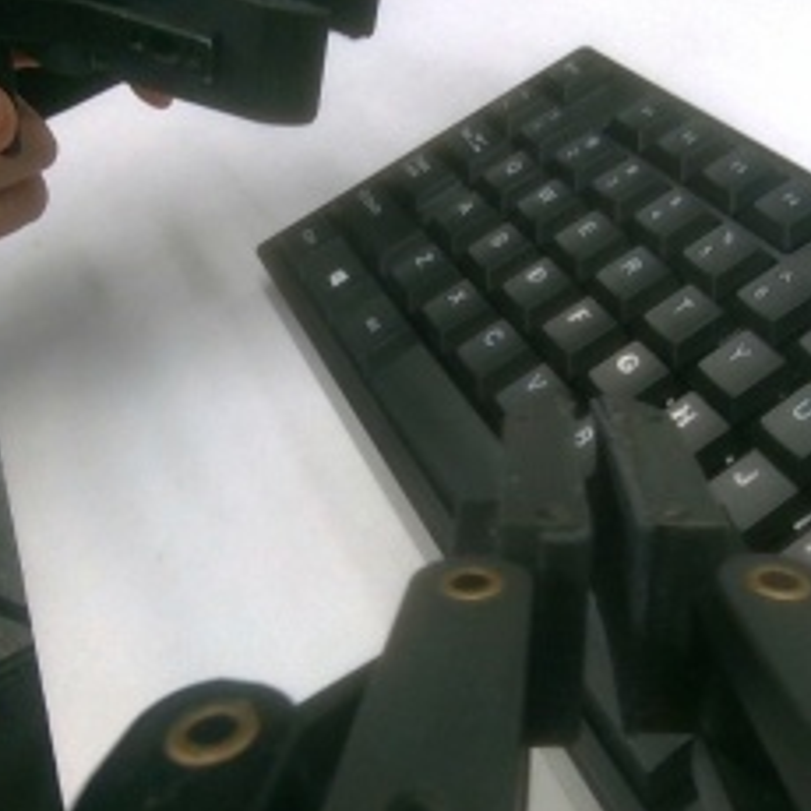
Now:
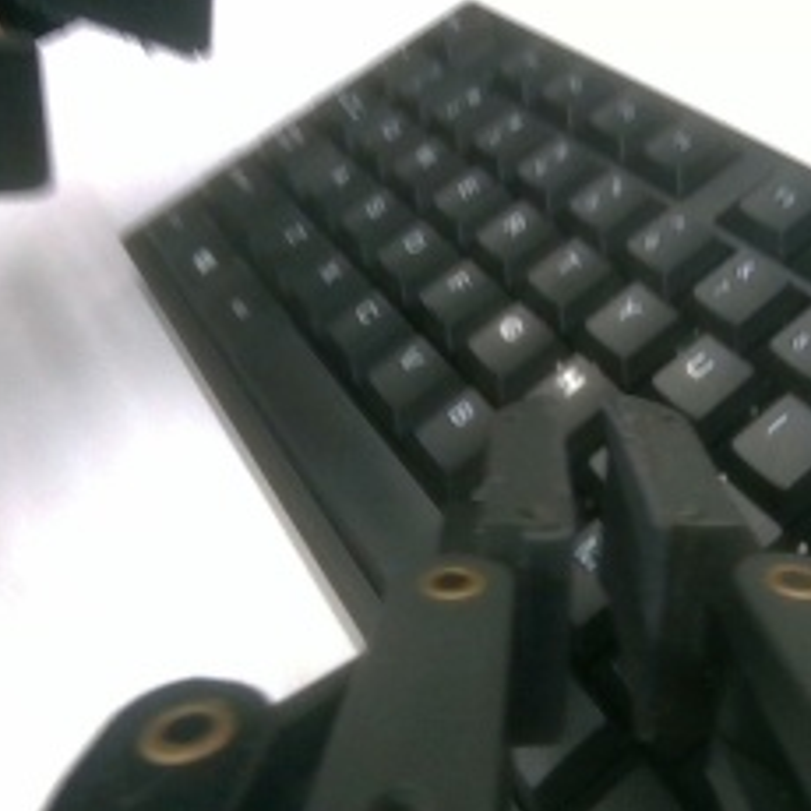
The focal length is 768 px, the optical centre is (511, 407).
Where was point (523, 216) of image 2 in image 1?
[640, 260]
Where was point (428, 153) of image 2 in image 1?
[548, 192]
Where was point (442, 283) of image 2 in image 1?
[562, 315]
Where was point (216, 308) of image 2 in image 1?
[350, 322]
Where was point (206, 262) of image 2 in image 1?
[338, 277]
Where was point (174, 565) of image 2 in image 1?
[303, 551]
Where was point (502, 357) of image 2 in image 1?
[617, 386]
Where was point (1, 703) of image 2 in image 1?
[147, 661]
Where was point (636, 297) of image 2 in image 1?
[747, 343]
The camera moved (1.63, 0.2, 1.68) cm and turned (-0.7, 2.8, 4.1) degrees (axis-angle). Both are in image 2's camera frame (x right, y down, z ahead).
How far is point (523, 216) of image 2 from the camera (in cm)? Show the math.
Match in image 1: (640, 260)
Lens distortion: small
Corrected for the turn = (640, 260) rotated by (0.7, -2.8, -4.1) degrees = (591, 244)
Parallax in x = 591 − 523 = 68 px
Pixels from centre = 591 − 511 = 80 px
Depth = (focal length × move right − pixels from centre × move ahead) ÷ parallax = (768 × 1.63 − 80 × 1.68) ÷ 68 = (1251.84 − 134.4) ÷ 68 = 1117.44 ÷ 68 = 16.4 cm
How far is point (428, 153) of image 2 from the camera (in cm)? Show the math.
Match in image 1: (548, 192)
Lens distortion: small
Corrected for the turn = (548, 192) rotated by (0.7, -2.8, -4.1) degrees = (495, 181)
Parallax in x = 495 − 428 = 67 px
Pixels from centre = 495 − 511 = -16 px
Depth = (focal length × move right − pixels from centre × move ahead) ÷ parallax = (768 × 1.63 − (-16) × 1.68) ÷ 67 = (1251.84 − (-26.88)) ÷ 67 = 1278.72 ÷ 67 = 19.1 cm
